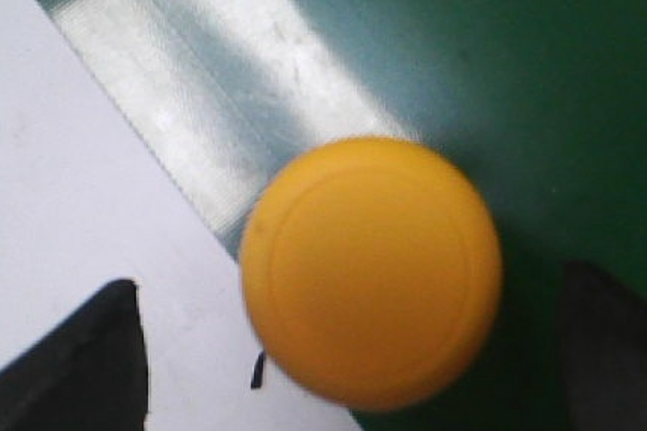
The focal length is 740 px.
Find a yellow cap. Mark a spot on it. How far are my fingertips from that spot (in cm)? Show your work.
Where the fingertips would meet: at (363, 330), depth ≈ 11.7 cm
Yellow cap: at (372, 271), depth ≈ 10.5 cm
Ahead = object depth − fingertip depth = 10.5 − 11.7 = -1.2 cm
Right of the fingertips ≈ 0.1 cm
Down from the fingertips ≈ -1.2 cm
Straight-line distance = √(ahead² + right² + down²) = √((-1.2)² + 0.1² + (-1.2)²) = 1.7 cm
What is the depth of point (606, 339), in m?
0.096
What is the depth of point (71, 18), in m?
0.188
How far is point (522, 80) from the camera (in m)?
0.181
